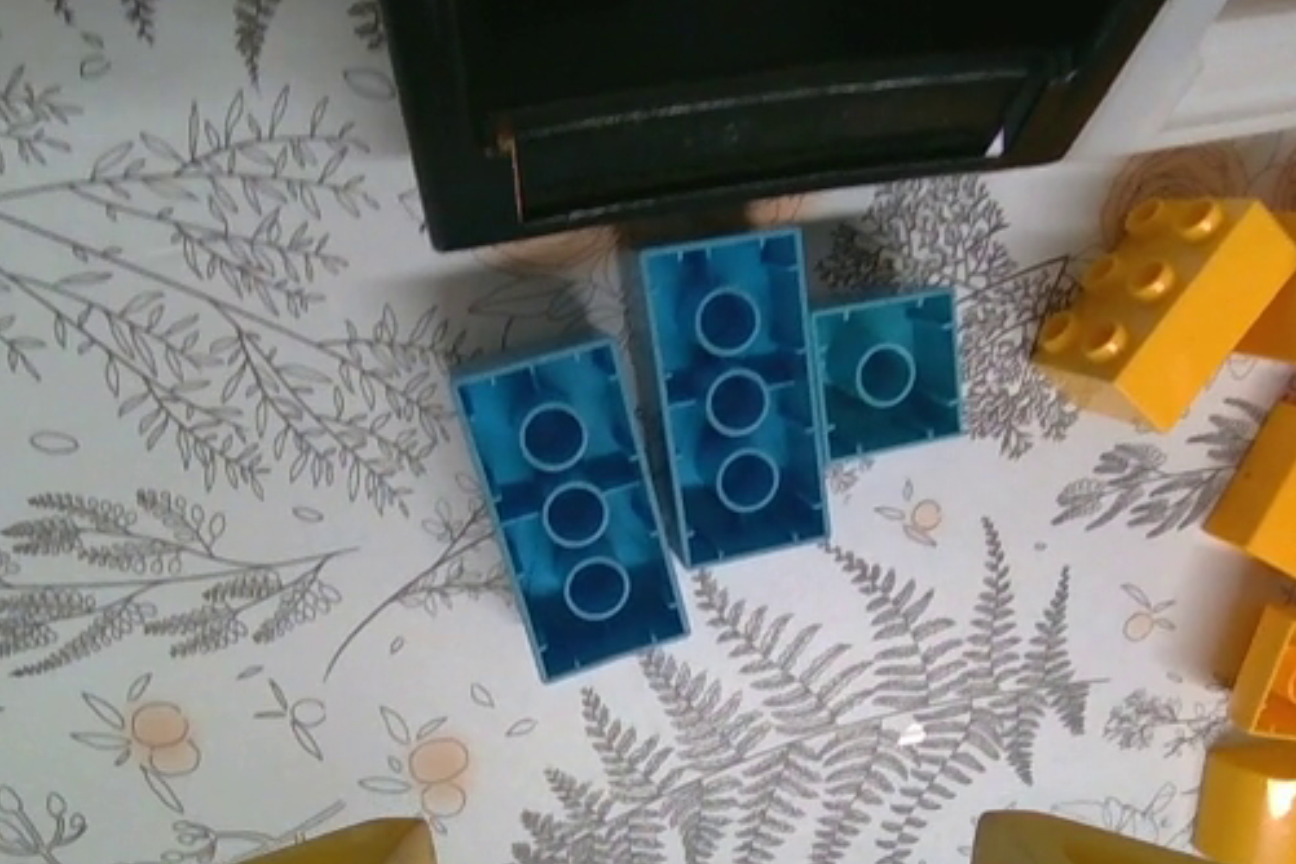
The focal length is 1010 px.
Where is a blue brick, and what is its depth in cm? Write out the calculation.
Pixel: (549, 417)
Edges: (531, 358), (616, 654)
Apparent size = √((616 - 531)² + (654 - 358)²) = 308 px
Real size ≈ 6.1 cm
Distance from the camera = focal length · real size / apparent size = 1010 · 6.1 / 308 = 20.0 cm
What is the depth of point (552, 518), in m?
0.199
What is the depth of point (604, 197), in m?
0.171
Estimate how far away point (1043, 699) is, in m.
0.264
